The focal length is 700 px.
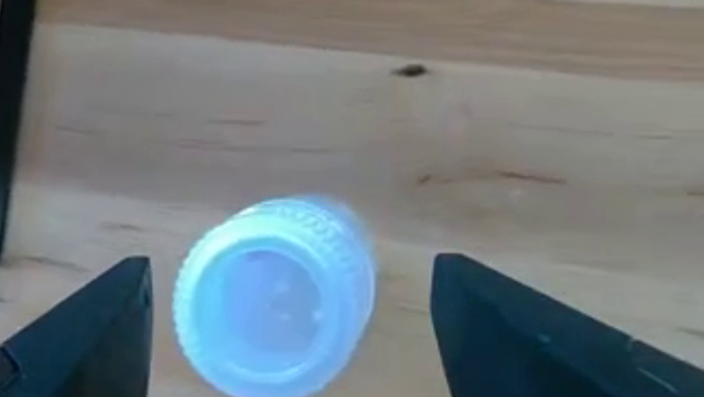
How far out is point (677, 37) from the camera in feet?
0.561

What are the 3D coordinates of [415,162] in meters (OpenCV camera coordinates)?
(0.015, -0.009, 0.175)

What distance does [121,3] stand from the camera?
0.581 feet

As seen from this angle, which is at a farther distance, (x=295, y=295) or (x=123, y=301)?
(x=295, y=295)

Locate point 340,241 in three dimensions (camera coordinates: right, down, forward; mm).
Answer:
(-2, 7, 119)

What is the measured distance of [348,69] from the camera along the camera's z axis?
0.175 metres

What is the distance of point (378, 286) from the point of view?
0.177m

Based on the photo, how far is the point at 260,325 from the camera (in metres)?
0.114

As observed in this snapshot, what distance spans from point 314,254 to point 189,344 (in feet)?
0.085

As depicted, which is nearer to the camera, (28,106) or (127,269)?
(127,269)

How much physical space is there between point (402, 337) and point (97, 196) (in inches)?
3.43

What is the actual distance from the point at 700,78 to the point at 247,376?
0.125 meters

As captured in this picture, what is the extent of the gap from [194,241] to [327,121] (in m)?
0.046

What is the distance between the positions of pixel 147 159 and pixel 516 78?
95 mm

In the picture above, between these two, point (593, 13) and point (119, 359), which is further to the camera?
point (593, 13)

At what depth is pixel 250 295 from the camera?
114 millimetres

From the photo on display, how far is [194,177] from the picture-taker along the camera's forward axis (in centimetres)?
17.8

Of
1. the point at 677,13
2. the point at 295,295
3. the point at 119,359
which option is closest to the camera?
the point at 119,359

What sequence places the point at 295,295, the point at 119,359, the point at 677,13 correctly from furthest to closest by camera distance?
the point at 677,13 > the point at 295,295 > the point at 119,359

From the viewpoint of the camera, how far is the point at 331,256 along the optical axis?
4.46 inches

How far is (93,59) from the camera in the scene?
0.178m

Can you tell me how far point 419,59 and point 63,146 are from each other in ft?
0.317

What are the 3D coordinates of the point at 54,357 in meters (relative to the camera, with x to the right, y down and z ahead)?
(-0.030, 0.016, 0.068)
